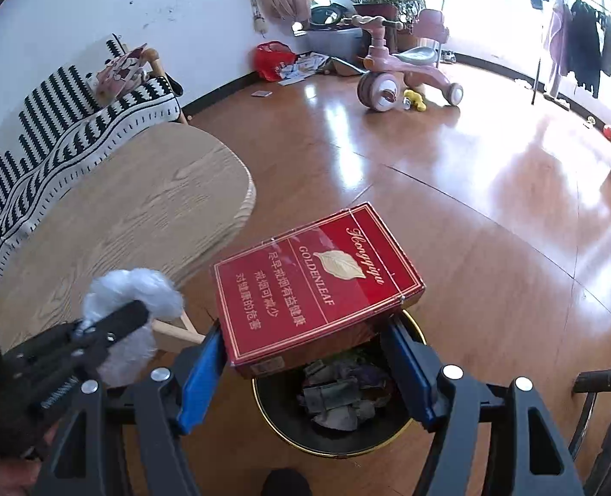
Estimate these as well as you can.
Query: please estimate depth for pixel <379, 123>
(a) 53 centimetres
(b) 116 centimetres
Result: b
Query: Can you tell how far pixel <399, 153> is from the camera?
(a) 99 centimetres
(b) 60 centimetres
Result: a
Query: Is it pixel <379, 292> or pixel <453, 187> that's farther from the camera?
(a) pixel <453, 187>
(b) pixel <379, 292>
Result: a
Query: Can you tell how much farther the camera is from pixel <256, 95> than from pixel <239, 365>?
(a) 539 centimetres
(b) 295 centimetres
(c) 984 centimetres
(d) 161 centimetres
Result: d
